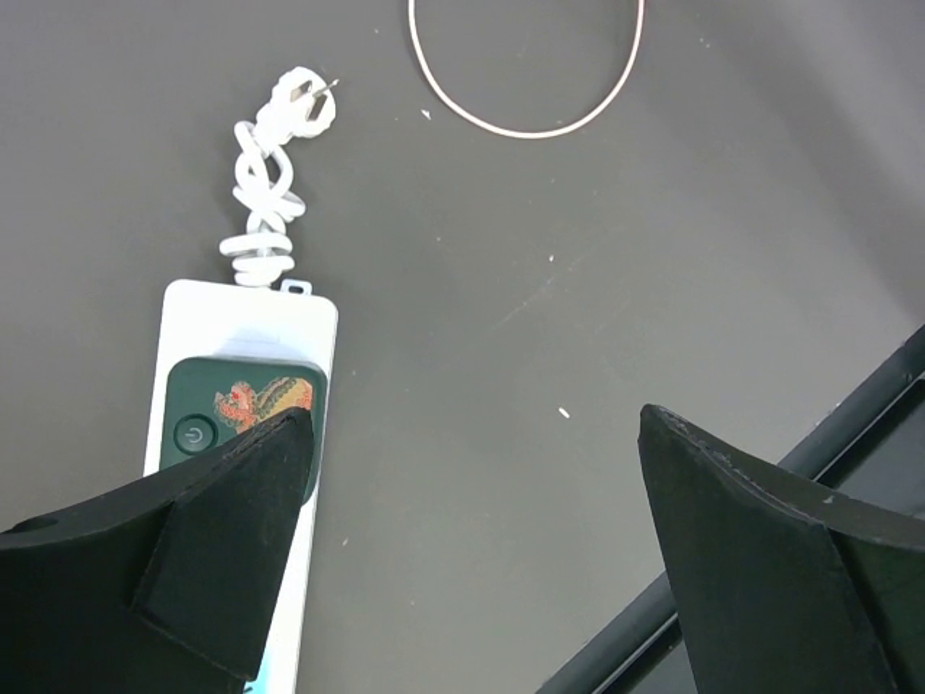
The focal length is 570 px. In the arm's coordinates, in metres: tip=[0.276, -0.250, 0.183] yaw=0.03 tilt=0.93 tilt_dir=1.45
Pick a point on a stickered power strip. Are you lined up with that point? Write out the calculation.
Stickered power strip: at (257, 346)
Spot straight below the gripper: (417, 396)
Offset right in the image ≈ -0.079 m
Offset up in the image ≈ 0.025 m
Image right, in the arm's axes = (cos(yaw), sin(yaw)) = (cos(0.03), sin(0.03)) = (1.000, 0.030)
Image up, in the arm's axes = (-sin(yaw), cos(yaw)) = (-0.030, 1.000)
Move = offset right × image right + offset up × image up = -0.079 × (1.000, 0.030) + 0.025 × (-0.030, 1.000) = (-0.080, 0.023) m
New position = tip + move = (0.276, -0.250) + (-0.080, 0.023) = (0.196, -0.227) m
Length of the move = √((-0.080)² + 0.023²) = 0.083 m
Lined up (within 0.02 m)? 0.083 ≥ 0.02, so no
